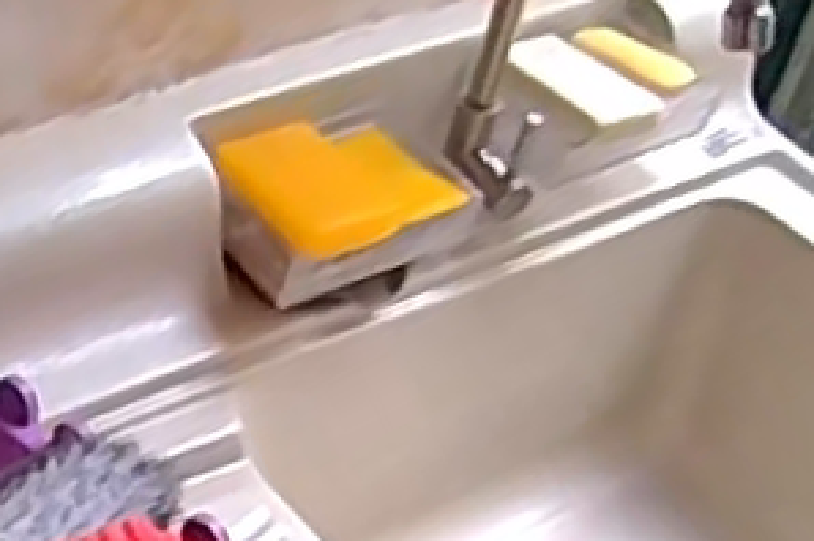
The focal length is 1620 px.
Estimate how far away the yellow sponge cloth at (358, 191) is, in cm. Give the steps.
Endpoints: (214, 156), (471, 196)
True span ~ 14.9 cm
Span in pixels = sqrt((471 - 214)**2 + (196 - 156)**2) = 260 px
Distance from the camera = focal length * true span / span in pixels = 1620 * 14.9 / 260 = 92.8 cm
